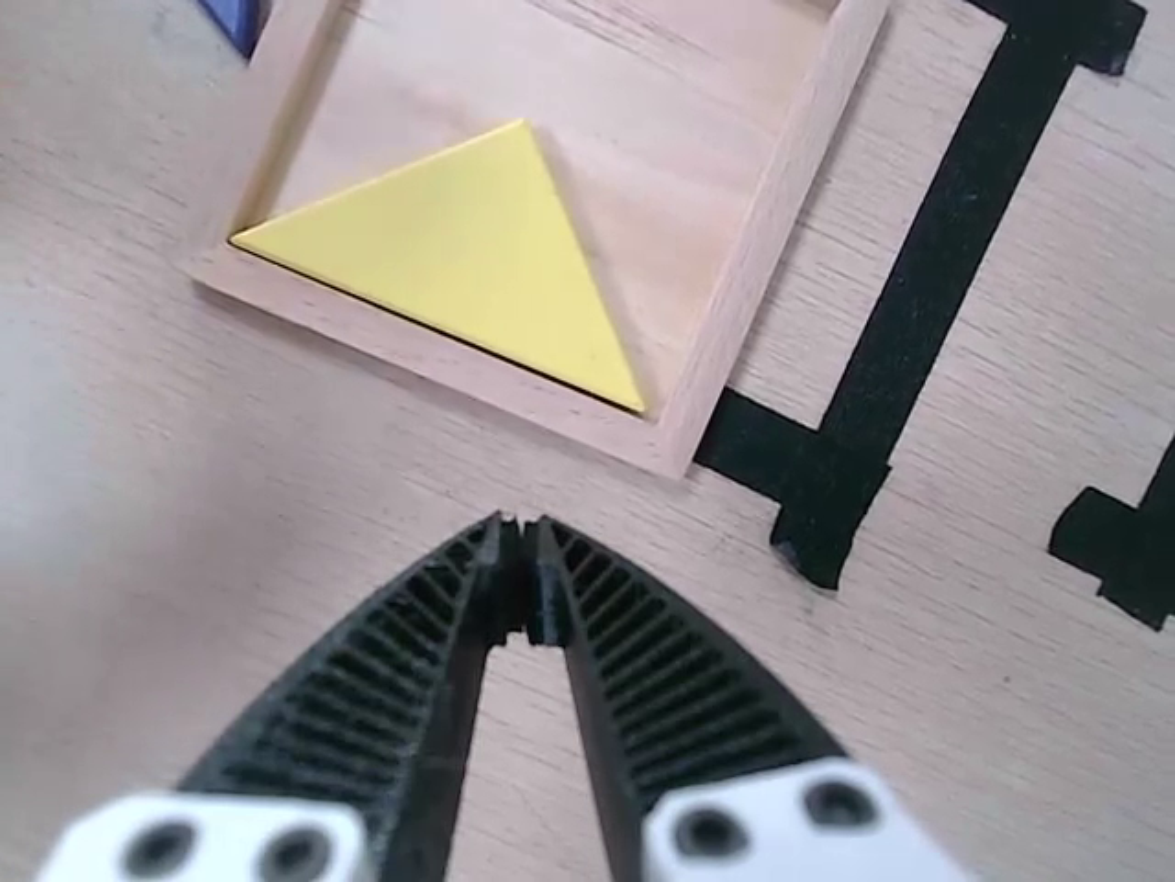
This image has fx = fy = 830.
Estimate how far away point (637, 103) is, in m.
0.188
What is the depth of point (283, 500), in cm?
19.0
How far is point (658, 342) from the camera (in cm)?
19.0
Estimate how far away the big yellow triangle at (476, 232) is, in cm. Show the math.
Actual span ≈ 4.9 cm
Edge pixels: (436, 329), (524, 119)
Span in the image = √((524 − 436)² + (329 − 119)²) = 228 px
Distance = focal length × actual span ÷ span in the image = 830 × 4.9 ÷ 228 = 17.8 cm
